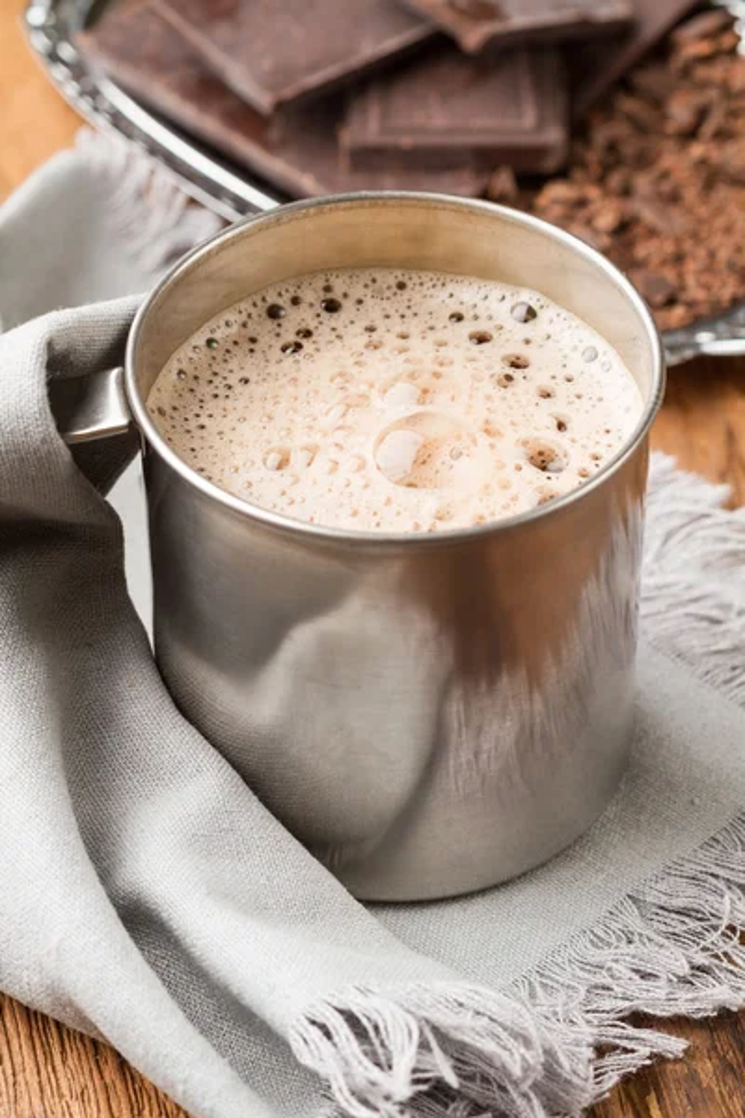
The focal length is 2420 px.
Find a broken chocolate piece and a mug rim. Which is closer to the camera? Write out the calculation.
Broken chocolate piece: at (462, 114), depth: about 55.4 cm
Mug rim: at (393, 537), depth: about 34.3 cm
Depths: 34.3 < 55.4
Answer: mug rim
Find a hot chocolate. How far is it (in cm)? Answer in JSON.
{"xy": [397, 399], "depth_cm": 39.4}
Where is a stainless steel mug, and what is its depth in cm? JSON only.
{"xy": [380, 625], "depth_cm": 35.5}
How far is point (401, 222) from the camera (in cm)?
40.8
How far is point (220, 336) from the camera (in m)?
0.409
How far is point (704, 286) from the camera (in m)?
0.520
